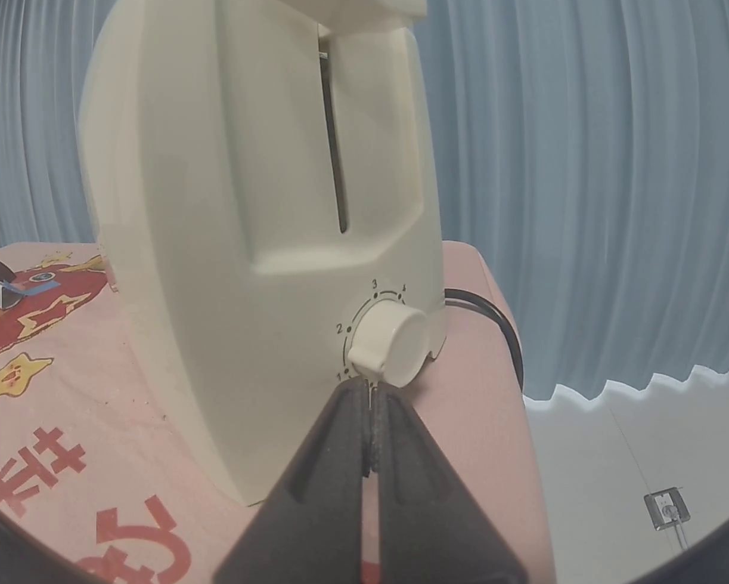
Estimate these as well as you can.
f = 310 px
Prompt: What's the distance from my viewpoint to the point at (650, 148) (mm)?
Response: The point at (650, 148) sits about 573 millimetres away.

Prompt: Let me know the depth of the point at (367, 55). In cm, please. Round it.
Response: Close to 9 centimetres.

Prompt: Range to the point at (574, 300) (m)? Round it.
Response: Somewhere near 0.84 metres.

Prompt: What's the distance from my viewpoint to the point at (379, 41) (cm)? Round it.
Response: 9 centimetres from the camera.

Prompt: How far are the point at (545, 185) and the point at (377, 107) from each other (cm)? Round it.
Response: About 80 centimetres.

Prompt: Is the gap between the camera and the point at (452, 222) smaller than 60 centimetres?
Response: nope

